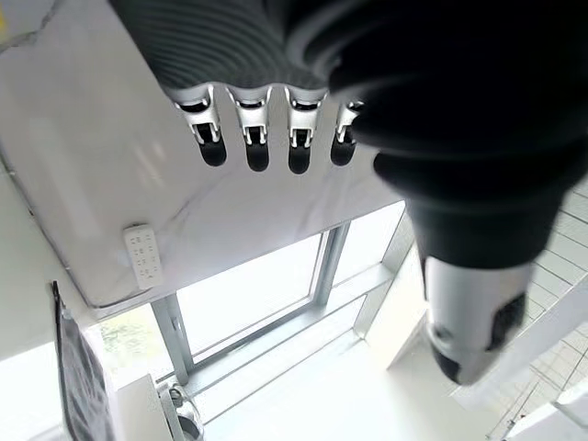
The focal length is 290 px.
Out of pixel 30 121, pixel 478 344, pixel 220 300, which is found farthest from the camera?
pixel 220 300

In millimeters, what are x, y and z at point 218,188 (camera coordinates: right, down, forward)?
(-232, -140, 841)

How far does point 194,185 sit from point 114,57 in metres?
0.322

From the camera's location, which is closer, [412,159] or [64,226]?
[412,159]

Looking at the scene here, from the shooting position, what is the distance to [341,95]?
6.9cm

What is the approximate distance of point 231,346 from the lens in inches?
83.87

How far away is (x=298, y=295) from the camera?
7.332 feet

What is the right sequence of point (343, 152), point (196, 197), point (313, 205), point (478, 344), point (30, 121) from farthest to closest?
1. point (313, 205)
2. point (196, 197)
3. point (30, 121)
4. point (343, 152)
5. point (478, 344)

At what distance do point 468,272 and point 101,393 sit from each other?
2.725 ft

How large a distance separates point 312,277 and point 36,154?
5.905ft

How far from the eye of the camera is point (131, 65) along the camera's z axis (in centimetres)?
57.4

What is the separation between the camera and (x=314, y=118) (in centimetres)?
14.1

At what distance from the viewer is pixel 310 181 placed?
3.406 ft

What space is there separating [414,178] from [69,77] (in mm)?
708

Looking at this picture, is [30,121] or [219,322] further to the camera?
[219,322]

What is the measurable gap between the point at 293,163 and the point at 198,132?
59 millimetres

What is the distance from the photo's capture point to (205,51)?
0.237ft

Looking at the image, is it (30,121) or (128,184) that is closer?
(30,121)

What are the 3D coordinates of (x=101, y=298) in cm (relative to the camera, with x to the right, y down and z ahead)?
(-56.5, 17.9, 83.2)

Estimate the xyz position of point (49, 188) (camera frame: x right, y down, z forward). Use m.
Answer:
(-0.527, -0.101, 0.612)

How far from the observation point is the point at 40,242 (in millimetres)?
614

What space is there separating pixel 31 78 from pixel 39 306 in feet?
1.315

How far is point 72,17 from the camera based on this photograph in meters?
0.489
